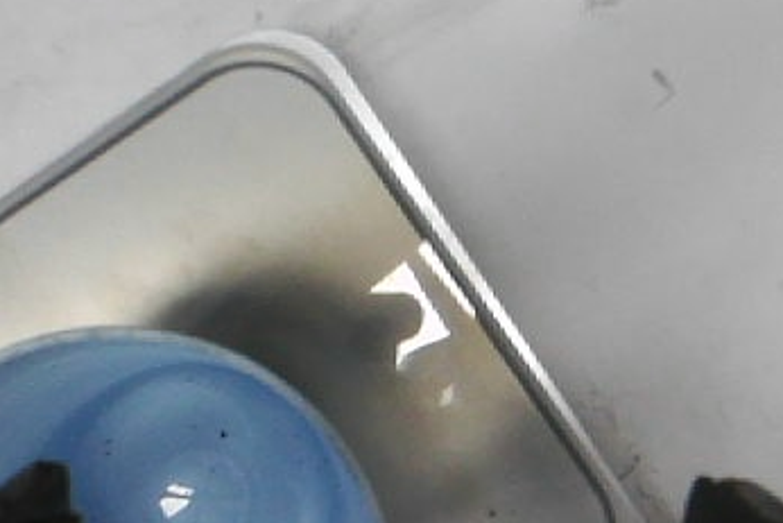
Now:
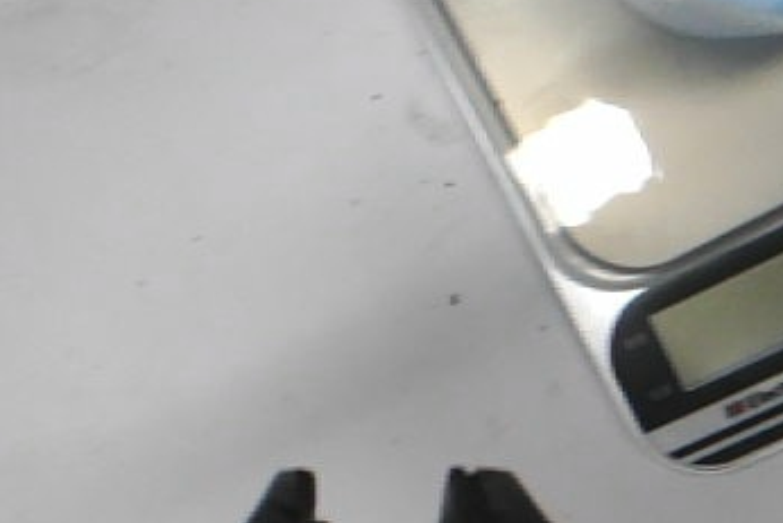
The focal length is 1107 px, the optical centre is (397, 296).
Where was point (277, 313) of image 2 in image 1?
out of view
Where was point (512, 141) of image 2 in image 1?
out of view
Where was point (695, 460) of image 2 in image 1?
out of view
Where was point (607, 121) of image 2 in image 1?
out of view
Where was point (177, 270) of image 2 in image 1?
out of view
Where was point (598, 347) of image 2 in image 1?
out of view
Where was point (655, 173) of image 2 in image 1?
out of view
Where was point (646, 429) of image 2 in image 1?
out of view
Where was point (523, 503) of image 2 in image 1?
on the gripper
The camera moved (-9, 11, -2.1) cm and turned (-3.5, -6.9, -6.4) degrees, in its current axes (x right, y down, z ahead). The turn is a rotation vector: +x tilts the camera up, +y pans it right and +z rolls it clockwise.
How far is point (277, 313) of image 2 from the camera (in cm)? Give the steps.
Same point in image 1: out of view, so can't triangulate
Depth ≈ 30.5 cm
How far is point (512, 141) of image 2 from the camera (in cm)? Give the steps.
Same point in image 1: out of view, so can't triangulate
Depth ≈ 26.4 cm
